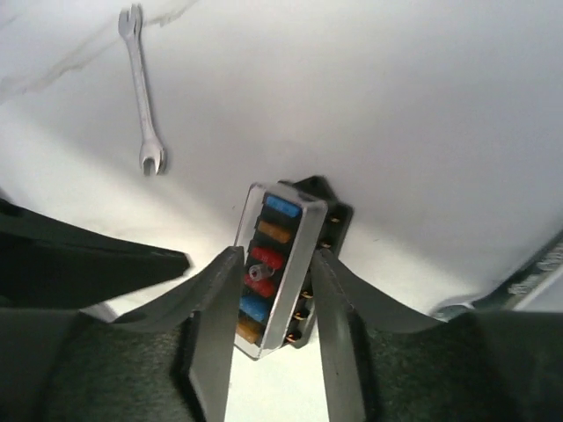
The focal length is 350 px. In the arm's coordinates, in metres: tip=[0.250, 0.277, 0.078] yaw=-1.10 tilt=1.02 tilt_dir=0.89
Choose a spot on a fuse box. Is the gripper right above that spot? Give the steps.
Fuse box: at (290, 219)
Spot straight below the gripper: (311, 248)
Offset right in the picture ≈ -0.009 m
Offset up in the picture ≈ 0.015 m
Picture right, in the arm's axes = (cos(yaw), sin(yaw)) = (cos(-1.10), sin(-1.10)) = (0.454, -0.891)
Picture up, in the arm's axes = (-sin(yaw), cos(yaw)) = (0.891, 0.454)
Move = offset right · picture right + offset up · picture up = -0.009 · (0.454, -0.891) + 0.015 · (0.891, 0.454) = (0.009, 0.015) m
New position = tip + move = (0.250, 0.277) + (0.009, 0.015) = (0.259, 0.292) m
Length of the move = √(0.009² + 0.015²) = 0.017 m
Lined up (within 0.02 m)? 0.017 < 0.02, so yes
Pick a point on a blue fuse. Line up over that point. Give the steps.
Blue fuse: at (276, 202)
Spot straight below the gripper: (311, 248)
Offset right in the picture ≈ -0.018 m
Offset up in the picture ≈ 0.024 m
Picture right, in the arm's axes = (cos(yaw), sin(yaw)) = (cos(-1.10), sin(-1.10)) = (0.454, -0.891)
Picture up, in the arm's axes = (-sin(yaw), cos(yaw)) = (0.891, 0.454)
Move = offset right · picture right + offset up · picture up = -0.018 · (0.454, -0.891) + 0.024 · (0.891, 0.454) = (0.013, 0.027) m
New position = tip + move = (0.250, 0.277) + (0.013, 0.027) = (0.263, 0.304) m
Length of the move = √(0.013² + 0.027²) = 0.030 m
Lined up before the move (within 0.02 m)? 0.030 ≥ 0.02, so no
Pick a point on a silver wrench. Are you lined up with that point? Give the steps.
Silver wrench: at (153, 151)
Spot straight below the gripper: (311, 248)
Offset right in the picture ≈ -0.165 m
Offset up in the picture ≈ 0.073 m
Picture right, in the arm's axes = (cos(yaw), sin(yaw)) = (cos(-1.10), sin(-1.10)) = (0.454, -0.891)
Picture up, in the arm's axes = (-sin(yaw), cos(yaw)) = (0.891, 0.454)
Move = offset right · picture right + offset up · picture up = -0.165 · (0.454, -0.891) + 0.073 · (0.891, 0.454) = (-0.010, 0.180) m
New position = tip + move = (0.250, 0.277) + (-0.010, 0.180) = (0.240, 0.457) m
Length of the move = √((-0.010)² + 0.180²) = 0.180 m
Lined up (within 0.02 m)? 0.180 ≥ 0.02, so no
